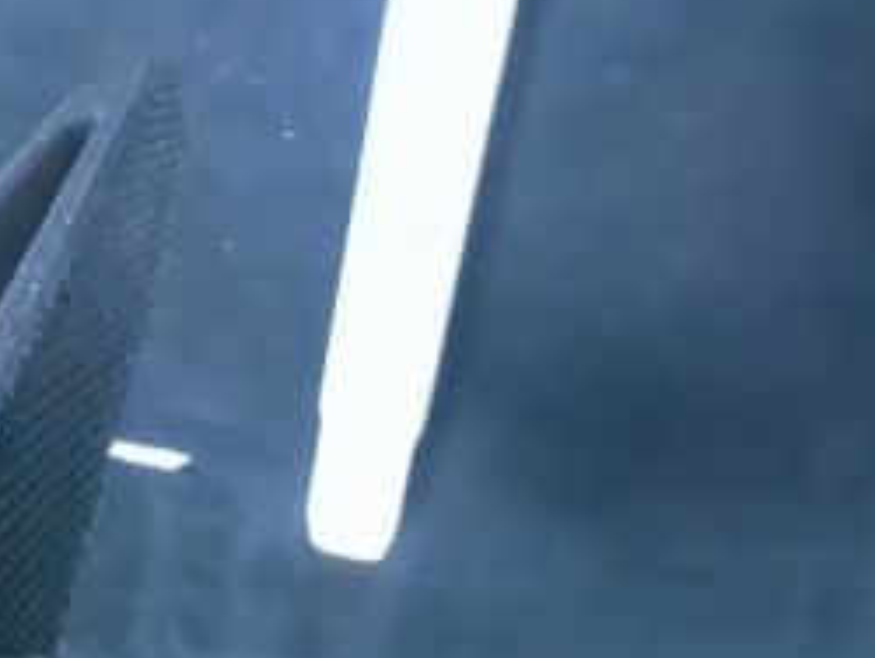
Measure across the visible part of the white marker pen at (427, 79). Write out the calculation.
True span ≈ 1.8 cm
Edge pixels: (376, 70), (497, 92)
Span in the image = √((497 - 376)² + (92 - 70)²) = 123 px
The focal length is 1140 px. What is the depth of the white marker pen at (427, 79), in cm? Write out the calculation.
Depth = focal length · true span / span in the image = 1140 · 1.8 / 123 = 16.7 cm
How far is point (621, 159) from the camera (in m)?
0.17
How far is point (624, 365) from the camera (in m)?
0.19
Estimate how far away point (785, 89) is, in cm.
16.8
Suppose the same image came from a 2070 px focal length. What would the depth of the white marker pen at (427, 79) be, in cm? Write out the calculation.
Depth = focal length · true span / span in the image = 2070 · 1.8 / 123 = 30.3 cm
